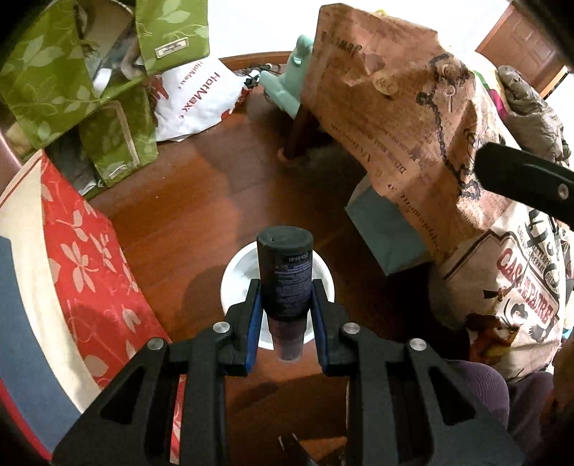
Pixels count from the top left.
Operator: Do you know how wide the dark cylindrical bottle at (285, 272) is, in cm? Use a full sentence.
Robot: The real width of the dark cylindrical bottle at (285, 272) is roughly 2.5 centimetres.
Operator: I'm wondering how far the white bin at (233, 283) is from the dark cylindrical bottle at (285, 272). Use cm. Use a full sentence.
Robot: Taking depth into account, the dark cylindrical bottle at (285, 272) and the white bin at (233, 283) are 27.8 centimetres apart.
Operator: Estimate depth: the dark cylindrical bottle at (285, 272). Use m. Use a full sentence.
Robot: From where the picture was taken, the dark cylindrical bottle at (285, 272) is about 0.095 metres away.
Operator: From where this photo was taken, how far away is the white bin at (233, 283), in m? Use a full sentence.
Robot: From the lens, the white bin at (233, 283) is about 0.350 metres away.
